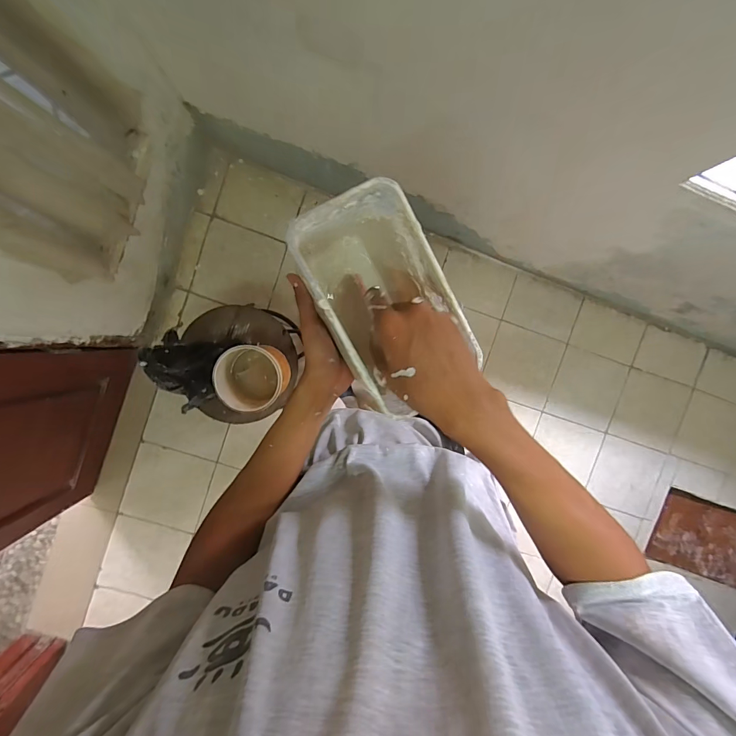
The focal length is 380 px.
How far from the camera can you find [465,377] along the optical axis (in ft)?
0.97

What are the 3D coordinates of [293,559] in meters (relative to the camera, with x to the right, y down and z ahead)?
(-0.057, 0.147, 0.290)

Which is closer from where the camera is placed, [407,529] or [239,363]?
[407,529]

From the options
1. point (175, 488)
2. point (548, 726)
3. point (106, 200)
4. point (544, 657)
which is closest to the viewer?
point (548, 726)

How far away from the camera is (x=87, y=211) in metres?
0.90

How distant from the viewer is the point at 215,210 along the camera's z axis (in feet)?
4.75

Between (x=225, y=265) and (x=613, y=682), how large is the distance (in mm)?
1570

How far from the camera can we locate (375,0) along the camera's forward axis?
3.391ft

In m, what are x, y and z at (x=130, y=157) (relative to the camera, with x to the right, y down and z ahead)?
(-0.675, -0.597, 1.073)

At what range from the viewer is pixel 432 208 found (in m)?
1.37

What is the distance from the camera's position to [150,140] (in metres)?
1.12

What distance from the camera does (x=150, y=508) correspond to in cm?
148.4

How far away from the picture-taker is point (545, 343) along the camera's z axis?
5.188ft

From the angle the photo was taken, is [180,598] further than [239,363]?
No

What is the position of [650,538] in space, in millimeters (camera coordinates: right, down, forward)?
(1261, 762, 1683)

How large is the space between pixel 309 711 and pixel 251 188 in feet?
5.34

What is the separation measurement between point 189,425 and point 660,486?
2.01 meters

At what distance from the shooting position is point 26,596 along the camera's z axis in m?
1.50

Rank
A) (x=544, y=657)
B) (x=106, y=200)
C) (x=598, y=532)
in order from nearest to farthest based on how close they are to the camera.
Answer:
1. (x=544, y=657)
2. (x=598, y=532)
3. (x=106, y=200)

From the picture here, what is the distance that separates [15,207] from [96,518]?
3.910ft

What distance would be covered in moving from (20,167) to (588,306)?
1.78 meters

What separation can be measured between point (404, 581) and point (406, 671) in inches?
2.58
